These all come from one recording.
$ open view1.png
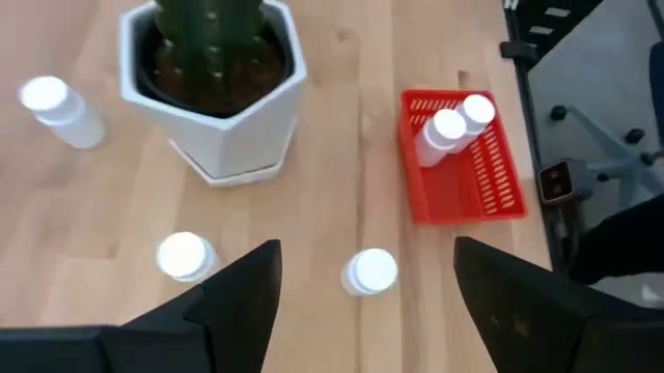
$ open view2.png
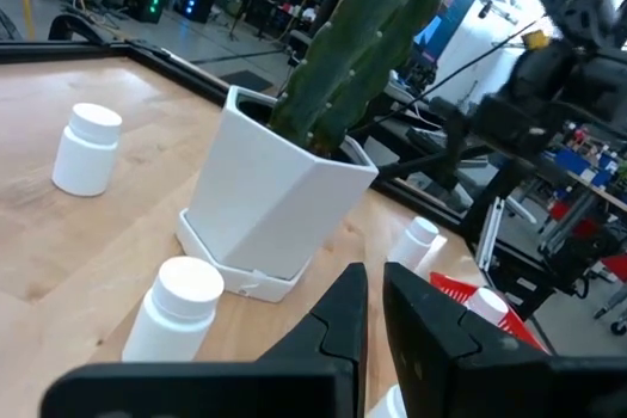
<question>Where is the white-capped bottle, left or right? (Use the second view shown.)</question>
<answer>Left.</answer>
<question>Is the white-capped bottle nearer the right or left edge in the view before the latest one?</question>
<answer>Left.</answer>
